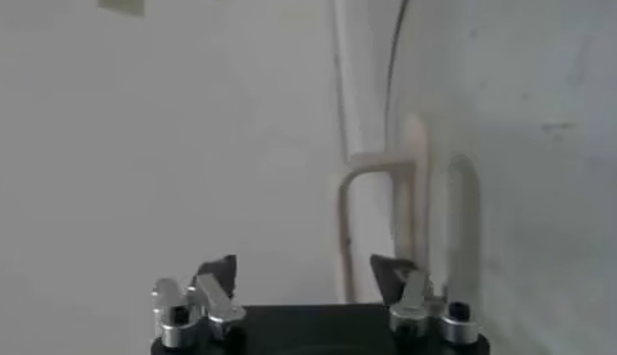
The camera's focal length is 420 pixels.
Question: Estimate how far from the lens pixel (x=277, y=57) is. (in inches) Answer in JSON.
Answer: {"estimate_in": 22.9}

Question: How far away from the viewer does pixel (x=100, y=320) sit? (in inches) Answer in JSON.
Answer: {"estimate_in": 25.3}

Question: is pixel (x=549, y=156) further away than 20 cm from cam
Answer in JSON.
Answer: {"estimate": false}

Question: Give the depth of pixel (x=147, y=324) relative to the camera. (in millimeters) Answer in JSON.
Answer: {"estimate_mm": 650}

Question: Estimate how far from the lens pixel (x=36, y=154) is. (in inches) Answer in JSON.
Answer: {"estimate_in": 22.8}

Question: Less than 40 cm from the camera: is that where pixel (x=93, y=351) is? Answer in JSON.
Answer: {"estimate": false}

